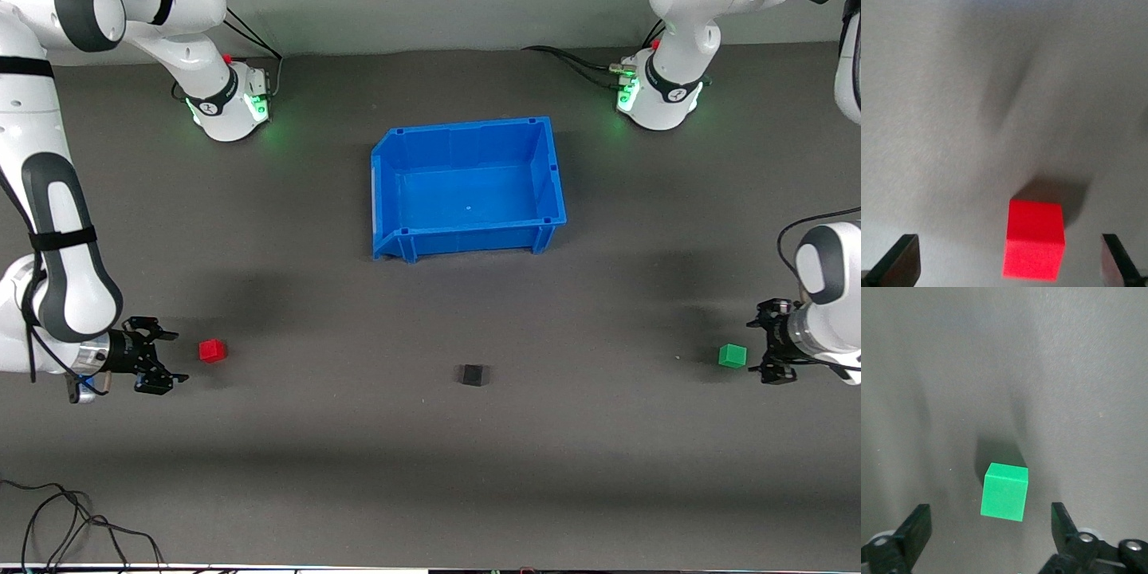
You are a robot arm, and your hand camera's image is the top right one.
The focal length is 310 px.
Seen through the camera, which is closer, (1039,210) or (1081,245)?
(1039,210)

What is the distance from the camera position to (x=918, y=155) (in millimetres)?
195

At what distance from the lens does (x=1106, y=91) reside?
16.2cm

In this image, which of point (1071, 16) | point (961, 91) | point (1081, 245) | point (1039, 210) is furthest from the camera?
point (1081, 245)

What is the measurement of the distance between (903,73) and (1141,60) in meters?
0.125

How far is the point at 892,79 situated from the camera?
0.170m

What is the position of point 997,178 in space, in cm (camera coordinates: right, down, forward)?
(-0.5, 2.2, 20.0)

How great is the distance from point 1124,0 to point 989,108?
0.087 metres

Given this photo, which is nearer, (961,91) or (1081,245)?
(961,91)

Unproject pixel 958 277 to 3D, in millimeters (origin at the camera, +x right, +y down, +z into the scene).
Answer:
(-37, 109, 257)

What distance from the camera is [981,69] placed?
0.533 feet

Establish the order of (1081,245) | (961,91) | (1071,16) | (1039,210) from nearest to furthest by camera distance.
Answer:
(1071,16), (961,91), (1039,210), (1081,245)

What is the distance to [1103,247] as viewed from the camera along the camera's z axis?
0.139m

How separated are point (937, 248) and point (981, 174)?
8.1 centimetres

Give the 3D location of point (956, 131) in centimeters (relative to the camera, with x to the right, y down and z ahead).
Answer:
(-2.8, -0.7, 18.4)

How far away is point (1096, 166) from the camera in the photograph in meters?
0.189

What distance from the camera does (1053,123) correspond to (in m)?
0.176

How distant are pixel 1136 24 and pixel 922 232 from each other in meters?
0.196

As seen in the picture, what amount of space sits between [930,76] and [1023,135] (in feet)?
0.201

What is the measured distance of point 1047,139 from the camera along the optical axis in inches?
7.14

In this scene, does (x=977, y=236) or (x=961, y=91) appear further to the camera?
(x=977, y=236)

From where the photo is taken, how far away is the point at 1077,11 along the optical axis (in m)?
0.143

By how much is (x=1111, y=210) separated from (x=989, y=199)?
8.3 cm
